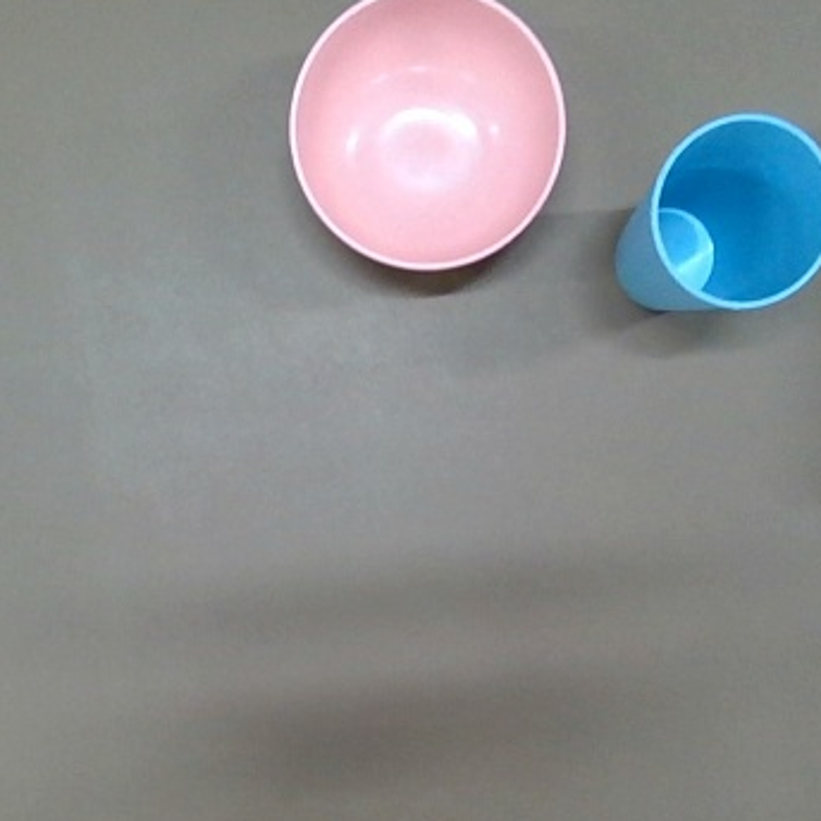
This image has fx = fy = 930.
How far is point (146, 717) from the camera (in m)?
0.536
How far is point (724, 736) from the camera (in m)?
0.538
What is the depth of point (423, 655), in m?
0.532
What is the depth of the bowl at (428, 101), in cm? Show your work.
True span ≈ 13.3 cm
Edge pixels: (328, 226), (526, 28)
Span in pixels = √((526 - 328)² + (226 - 28)²) = 280 px
Depth = focal length × true span / span in pixels = 930 × 13.3 / 280 = 44.2 cm
